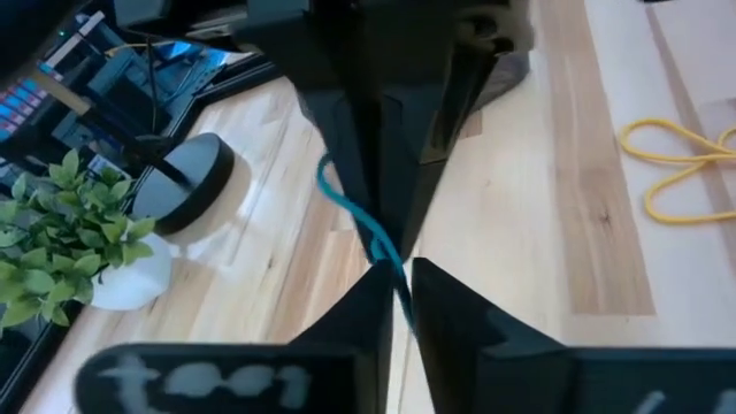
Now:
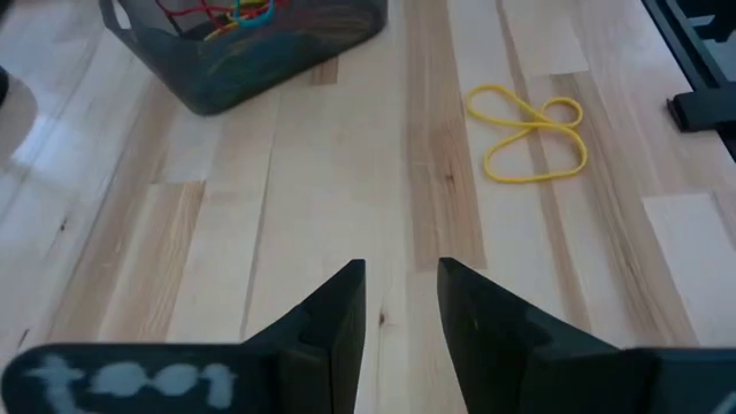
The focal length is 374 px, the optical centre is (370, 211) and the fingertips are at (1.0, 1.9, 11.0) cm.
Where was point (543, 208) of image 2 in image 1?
[727, 250]
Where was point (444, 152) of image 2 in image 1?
[598, 193]
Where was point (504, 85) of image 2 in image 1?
[667, 118]
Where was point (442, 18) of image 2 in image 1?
[589, 56]
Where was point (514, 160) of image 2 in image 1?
[685, 198]
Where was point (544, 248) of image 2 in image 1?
[732, 296]
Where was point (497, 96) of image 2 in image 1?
[659, 130]
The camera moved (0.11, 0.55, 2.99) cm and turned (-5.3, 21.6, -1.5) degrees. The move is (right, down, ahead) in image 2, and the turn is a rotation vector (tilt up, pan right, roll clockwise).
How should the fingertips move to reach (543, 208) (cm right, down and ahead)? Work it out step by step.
Match in image 1: (727, 250)
Lens distortion: small, but the shift is too small to rely on once the turn is undone
Depth ≈ 21.0 cm
Right of the camera = (x − centre x) × depth ÷ focal length = (543 − 370) × 21.0 ÷ 374 = 9.7 cm
Down from the camera = (y − centre y) × depth ÷ focal length = (208 − 211) × 21.0 ÷ 374 = -0.2 cm
From the fingertips = (right, down, depth) − fingertips = (9.7, -0.2, 21.0) − (1.0, 1.9, 11.0) = (8.7, -2.1, 10.0) cm
If I closed now, would that point be between the fingertips? no
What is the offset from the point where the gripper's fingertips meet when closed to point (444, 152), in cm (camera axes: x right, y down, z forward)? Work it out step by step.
Match in image 1: (598, 193)
Lens distortion: small
Corrected for the turn = (598, 193) rotated by (5.3, -21.6, 1.5) degrees = (436, 166)
Parallax in y = 166 − 152 = 14 px
Pixels from centre = 166 − 211 = -45 px
Depth = (focal length × move down − pixels from centre × move ahead) ÷ parallax = (374 × 0.55 − (-45) × 2.99) ÷ 14 = (205.7 − (-134.55)) ÷ 14 = 340.25 ÷ 14 = 24.3 cm
Right of the camera = (x − centre x) × depth ÷ focal length = (444 − 370) × 24.3 ÷ 374 = 4.8 cm
Down from the camera = (y − centre y) × depth ÷ focal length = (152 − 211) × 24.3 ÷ 374 = -3.8 cm
From the fingertips = (right, down, depth) − fingertips = (4.8, -3.8, 24.3) − (1.0, 1.9, 11.0) = (3.8, -5.7, 13.3) cm
If I closed now, would that point be between the fingertips? no
